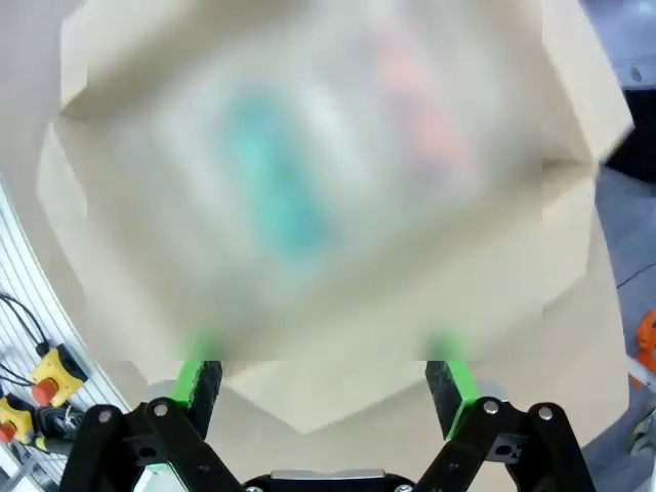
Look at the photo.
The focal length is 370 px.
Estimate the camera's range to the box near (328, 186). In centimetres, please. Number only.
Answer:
33.2
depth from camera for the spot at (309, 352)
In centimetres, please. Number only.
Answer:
27.0
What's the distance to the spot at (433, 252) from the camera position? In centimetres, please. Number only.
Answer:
29.6
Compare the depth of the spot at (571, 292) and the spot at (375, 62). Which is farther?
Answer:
spot at (571, 292)
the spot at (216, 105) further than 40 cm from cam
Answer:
Nope
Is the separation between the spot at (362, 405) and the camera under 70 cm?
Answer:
Yep
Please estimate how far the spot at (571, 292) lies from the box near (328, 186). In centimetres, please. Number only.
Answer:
30.3
